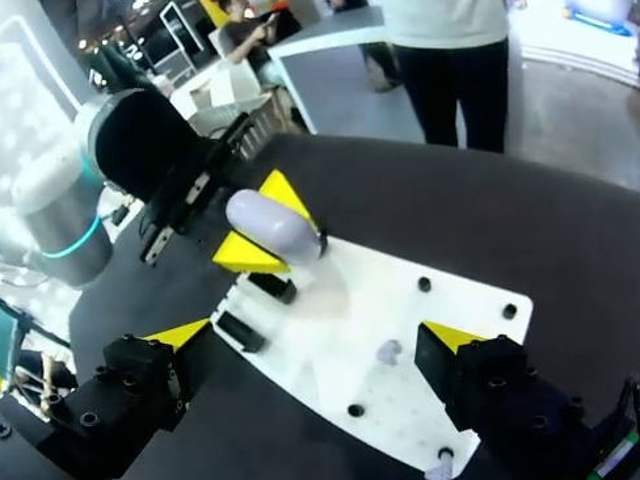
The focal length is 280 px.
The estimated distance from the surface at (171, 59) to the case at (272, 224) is 620.5 cm.
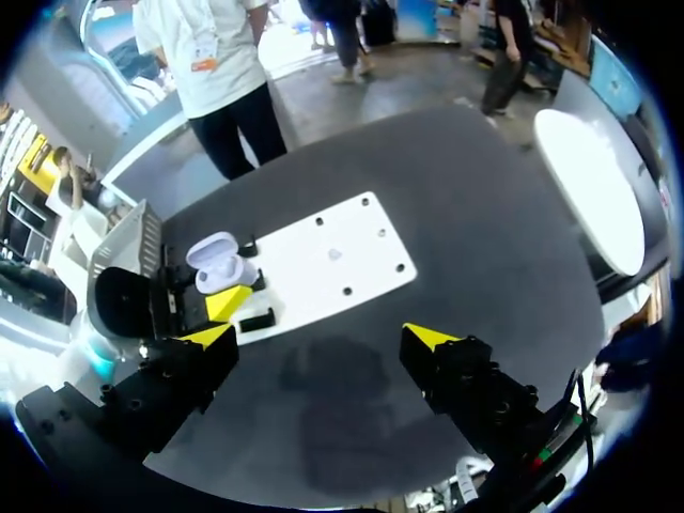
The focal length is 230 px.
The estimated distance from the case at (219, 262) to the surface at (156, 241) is 40.0 cm.
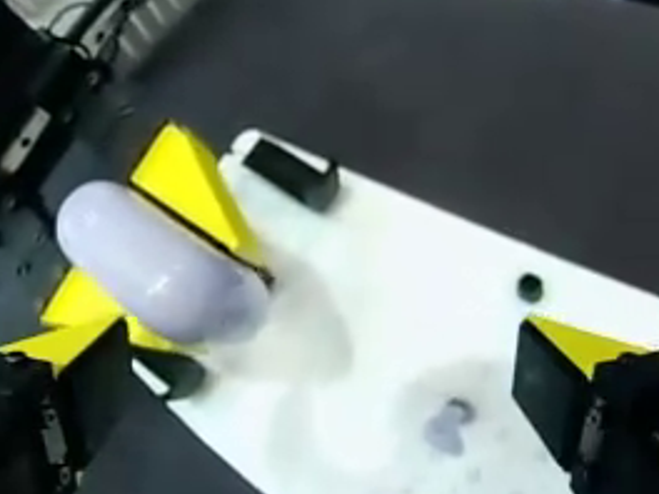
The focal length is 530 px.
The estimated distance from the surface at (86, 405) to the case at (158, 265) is 3.5 cm.
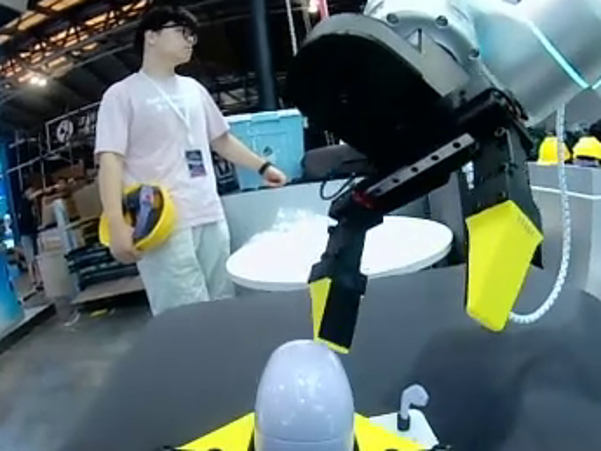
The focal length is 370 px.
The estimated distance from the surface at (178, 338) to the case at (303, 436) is 45.8 cm.
